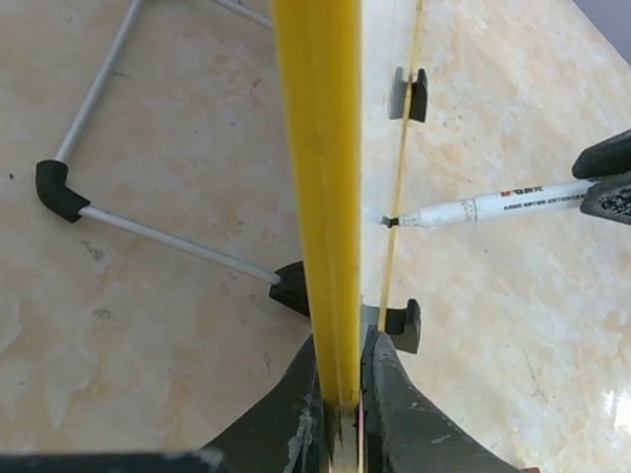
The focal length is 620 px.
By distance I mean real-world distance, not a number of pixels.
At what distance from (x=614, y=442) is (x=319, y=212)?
360 millimetres

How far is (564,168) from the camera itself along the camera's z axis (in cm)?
47.7

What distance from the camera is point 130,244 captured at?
247mm

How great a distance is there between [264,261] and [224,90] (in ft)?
0.309

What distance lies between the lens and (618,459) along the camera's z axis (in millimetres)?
350

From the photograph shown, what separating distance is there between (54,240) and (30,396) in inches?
2.32

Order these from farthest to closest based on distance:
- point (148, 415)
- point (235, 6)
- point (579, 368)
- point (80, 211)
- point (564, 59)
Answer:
1. point (564, 59)
2. point (579, 368)
3. point (235, 6)
4. point (80, 211)
5. point (148, 415)

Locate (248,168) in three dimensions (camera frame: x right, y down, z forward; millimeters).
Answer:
(-32, -32, 299)

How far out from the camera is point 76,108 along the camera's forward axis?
0.866ft

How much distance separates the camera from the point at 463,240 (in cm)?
36.5

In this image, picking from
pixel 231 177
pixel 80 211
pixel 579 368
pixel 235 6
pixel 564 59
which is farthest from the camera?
pixel 564 59

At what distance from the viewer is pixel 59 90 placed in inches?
10.38

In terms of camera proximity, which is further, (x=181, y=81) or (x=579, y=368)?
(x=579, y=368)

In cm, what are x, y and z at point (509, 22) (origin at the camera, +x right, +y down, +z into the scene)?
(17.2, -18.9, 54.5)

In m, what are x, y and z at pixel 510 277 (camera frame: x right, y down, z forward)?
(0.121, 0.025, 0.373)

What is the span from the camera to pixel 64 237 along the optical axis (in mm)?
234

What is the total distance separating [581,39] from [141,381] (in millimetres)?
581

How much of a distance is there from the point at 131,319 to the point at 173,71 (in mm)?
130

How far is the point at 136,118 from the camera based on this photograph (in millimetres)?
278

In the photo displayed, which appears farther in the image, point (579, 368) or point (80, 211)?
point (579, 368)

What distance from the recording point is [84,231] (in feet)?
0.787

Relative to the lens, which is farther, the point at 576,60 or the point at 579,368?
the point at 576,60

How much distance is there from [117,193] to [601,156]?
0.619 feet
